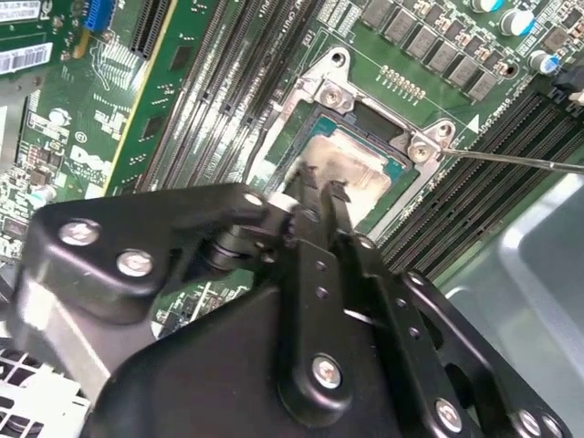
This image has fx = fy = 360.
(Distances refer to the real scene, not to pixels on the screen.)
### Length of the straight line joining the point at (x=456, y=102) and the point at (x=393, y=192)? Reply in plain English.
Straight-line distance, the point at (x=456, y=102) to the point at (x=393, y=192): 4.8 centimeters.

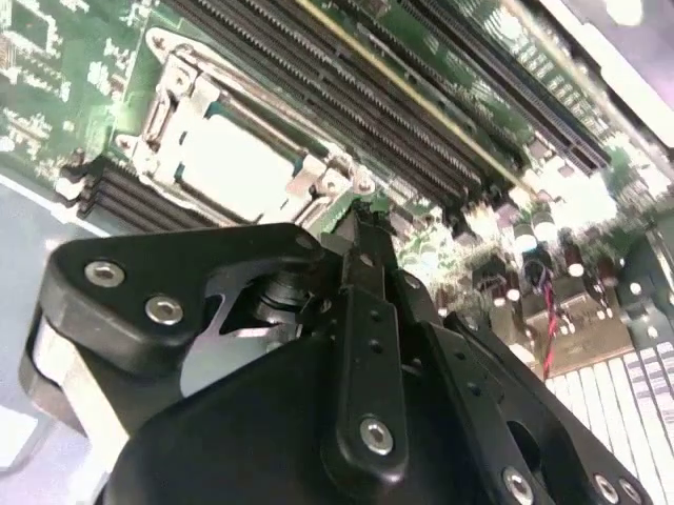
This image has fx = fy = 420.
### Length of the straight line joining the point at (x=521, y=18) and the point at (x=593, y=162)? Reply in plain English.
Straight-line distance, the point at (x=521, y=18) to the point at (x=593, y=162): 5.4 centimeters.

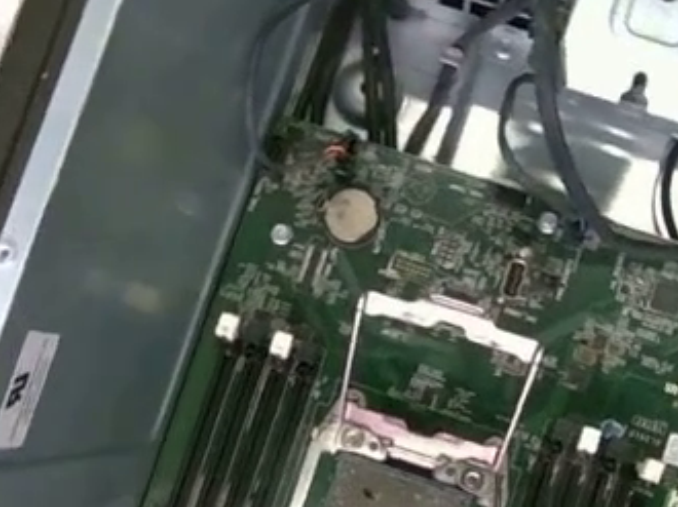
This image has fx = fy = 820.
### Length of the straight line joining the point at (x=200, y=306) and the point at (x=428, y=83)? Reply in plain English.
Straight-line distance, the point at (x=200, y=306) to the point at (x=428, y=83): 12.8 centimeters.

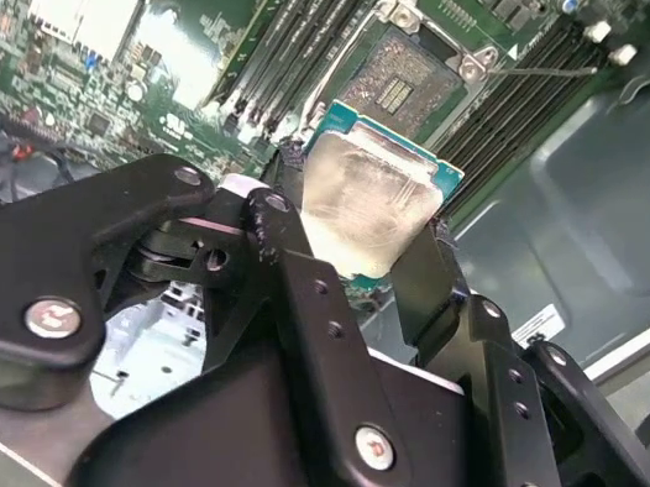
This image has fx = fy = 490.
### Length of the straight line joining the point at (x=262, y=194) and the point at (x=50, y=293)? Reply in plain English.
Straight-line distance, the point at (x=262, y=194) to the point at (x=50, y=293): 6.0 centimeters.

